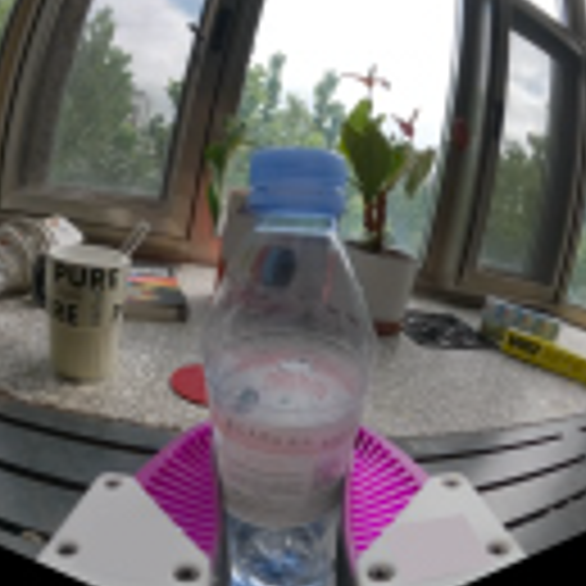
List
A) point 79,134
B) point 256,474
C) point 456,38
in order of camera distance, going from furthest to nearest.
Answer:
point 456,38 > point 79,134 > point 256,474

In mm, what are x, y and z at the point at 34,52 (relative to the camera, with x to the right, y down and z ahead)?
(-651, -597, 695)

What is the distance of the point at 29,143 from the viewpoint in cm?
82.5

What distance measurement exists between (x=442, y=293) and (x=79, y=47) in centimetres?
127.5

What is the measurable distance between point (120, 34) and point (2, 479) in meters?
1.037

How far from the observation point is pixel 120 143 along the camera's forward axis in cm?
89.3

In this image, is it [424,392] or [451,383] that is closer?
[424,392]

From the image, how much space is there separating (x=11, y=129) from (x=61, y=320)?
2.447ft

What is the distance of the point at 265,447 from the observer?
9.5cm

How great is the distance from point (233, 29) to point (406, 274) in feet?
2.275

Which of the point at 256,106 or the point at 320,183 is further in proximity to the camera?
the point at 256,106

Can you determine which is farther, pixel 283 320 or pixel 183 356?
pixel 183 356

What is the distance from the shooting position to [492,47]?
36.83 inches

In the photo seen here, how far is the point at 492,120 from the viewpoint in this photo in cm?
100.0

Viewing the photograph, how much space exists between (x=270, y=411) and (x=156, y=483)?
0.042 m

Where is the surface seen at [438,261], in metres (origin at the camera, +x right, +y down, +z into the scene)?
(0.452, -0.094, 1.176)

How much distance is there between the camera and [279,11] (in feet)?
2.947

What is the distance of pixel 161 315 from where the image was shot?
0.583 meters

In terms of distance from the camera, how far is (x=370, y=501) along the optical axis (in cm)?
9.5

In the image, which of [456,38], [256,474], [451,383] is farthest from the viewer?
[456,38]

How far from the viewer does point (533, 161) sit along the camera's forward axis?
1.160m

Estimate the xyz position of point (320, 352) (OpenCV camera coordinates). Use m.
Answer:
(0.006, 0.014, 0.092)

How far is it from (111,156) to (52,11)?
1.517 ft
